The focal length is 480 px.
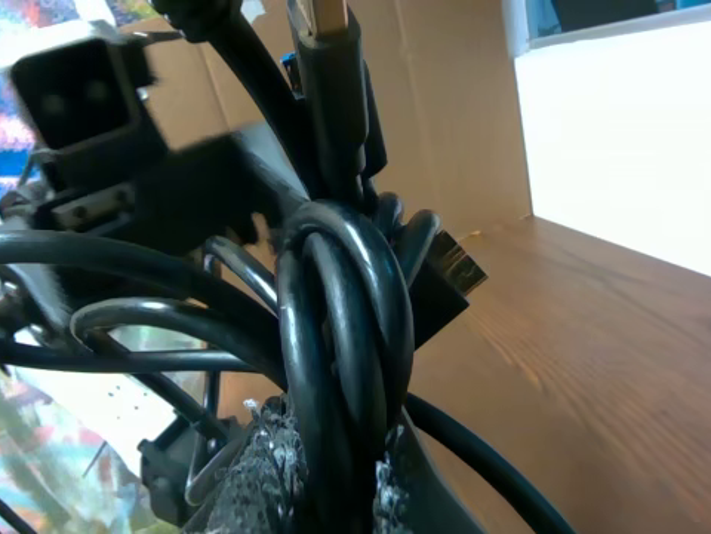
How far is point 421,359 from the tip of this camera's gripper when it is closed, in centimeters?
67.0

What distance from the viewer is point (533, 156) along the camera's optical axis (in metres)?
1.085

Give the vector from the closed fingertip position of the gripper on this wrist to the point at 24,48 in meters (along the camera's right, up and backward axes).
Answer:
(-0.121, 0.119, -0.081)

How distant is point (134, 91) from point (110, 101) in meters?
0.011

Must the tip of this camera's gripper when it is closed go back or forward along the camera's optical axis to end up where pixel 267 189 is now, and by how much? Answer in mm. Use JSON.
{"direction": "forward", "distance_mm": 136}

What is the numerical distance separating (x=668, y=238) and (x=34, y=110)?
90.2 cm

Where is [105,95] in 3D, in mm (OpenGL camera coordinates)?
(-108, 74, -200)

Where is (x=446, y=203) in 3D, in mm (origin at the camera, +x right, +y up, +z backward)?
(201, 140, -1086)

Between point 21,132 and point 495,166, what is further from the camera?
point 495,166

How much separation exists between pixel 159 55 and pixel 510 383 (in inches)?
29.99

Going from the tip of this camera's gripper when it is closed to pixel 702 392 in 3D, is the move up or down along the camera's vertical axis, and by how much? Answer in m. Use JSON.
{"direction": "down", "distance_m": 0.107}

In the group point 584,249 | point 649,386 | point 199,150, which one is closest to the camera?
point 199,150

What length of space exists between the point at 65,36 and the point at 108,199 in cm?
7.1

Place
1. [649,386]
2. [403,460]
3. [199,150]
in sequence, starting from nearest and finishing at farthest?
[403,460], [199,150], [649,386]

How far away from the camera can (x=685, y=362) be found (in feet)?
2.027

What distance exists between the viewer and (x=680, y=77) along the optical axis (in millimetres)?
712

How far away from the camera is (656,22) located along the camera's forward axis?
0.739 metres

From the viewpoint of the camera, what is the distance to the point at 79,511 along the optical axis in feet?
3.529

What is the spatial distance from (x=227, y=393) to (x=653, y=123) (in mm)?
804

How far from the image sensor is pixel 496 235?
110.8cm

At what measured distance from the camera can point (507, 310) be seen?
0.817m

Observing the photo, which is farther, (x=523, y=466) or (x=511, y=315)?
(x=511, y=315)

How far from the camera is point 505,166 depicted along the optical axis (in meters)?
1.098

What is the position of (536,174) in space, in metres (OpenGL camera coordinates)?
(0.400, 0.205, -1.094)

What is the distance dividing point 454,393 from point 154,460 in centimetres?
39.5

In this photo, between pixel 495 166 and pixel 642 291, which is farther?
pixel 495 166

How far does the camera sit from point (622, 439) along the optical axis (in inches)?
21.09
